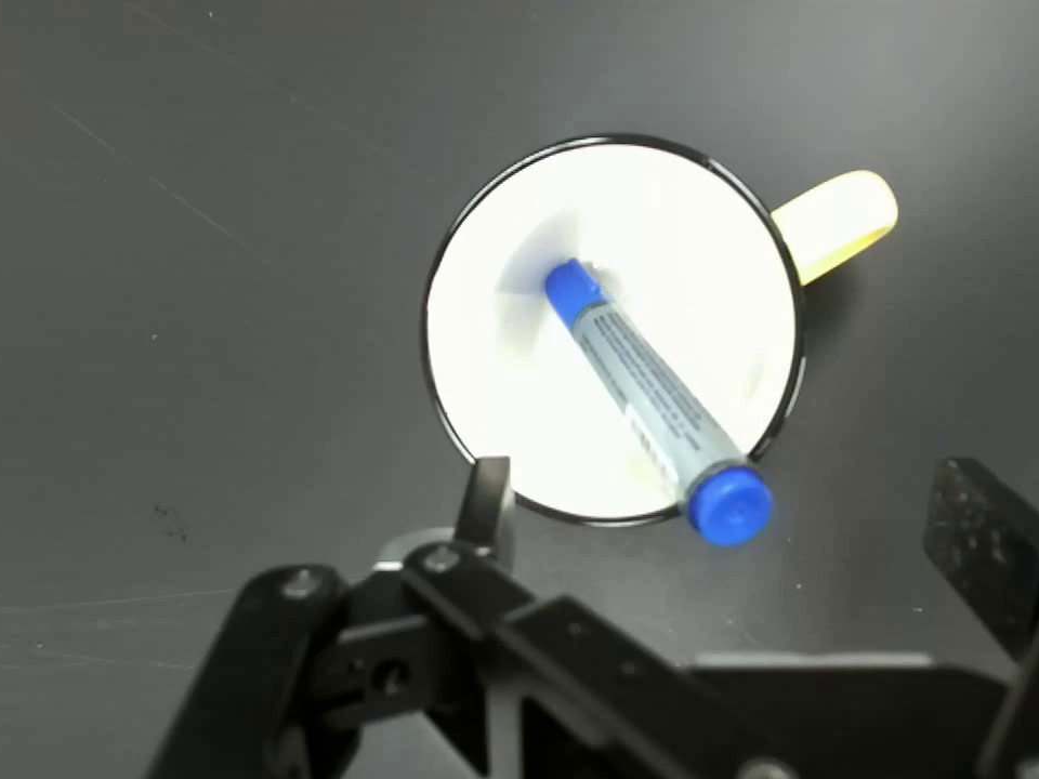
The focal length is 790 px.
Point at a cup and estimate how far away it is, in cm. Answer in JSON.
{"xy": [623, 201], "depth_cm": 19.4}
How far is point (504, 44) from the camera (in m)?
0.284
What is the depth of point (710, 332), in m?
0.189
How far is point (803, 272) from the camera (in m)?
0.199
